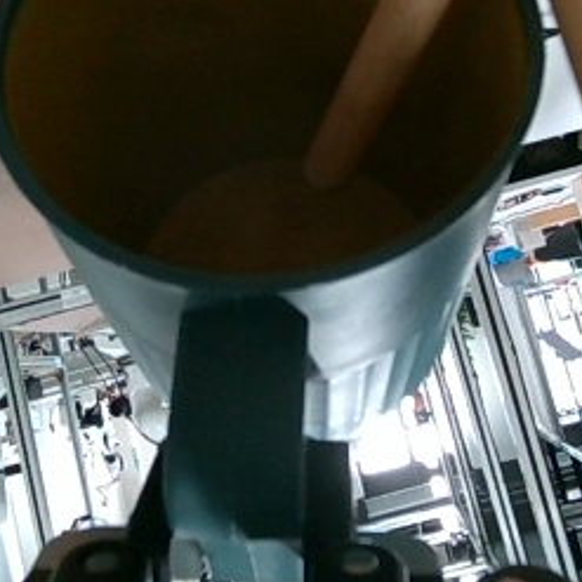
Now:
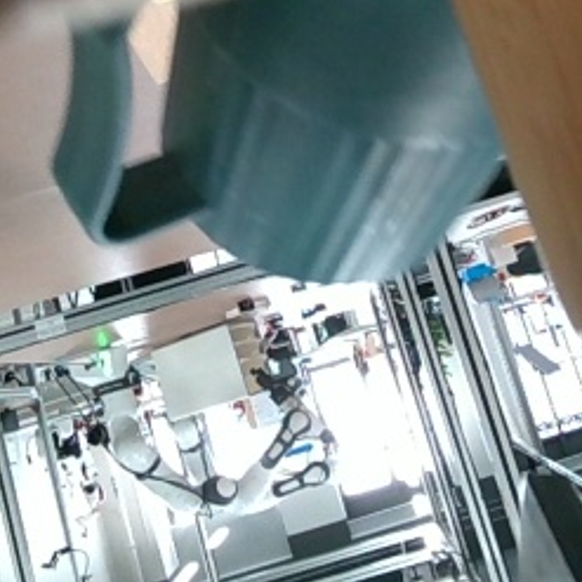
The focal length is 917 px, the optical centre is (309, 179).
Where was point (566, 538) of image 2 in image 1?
on the gripper
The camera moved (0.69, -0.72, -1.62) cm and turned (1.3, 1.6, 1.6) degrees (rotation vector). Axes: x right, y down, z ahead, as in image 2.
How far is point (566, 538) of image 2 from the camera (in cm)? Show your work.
In image 1: it moves with the camera, so can't triangulate
Estimated depth ≈ 12.8 cm
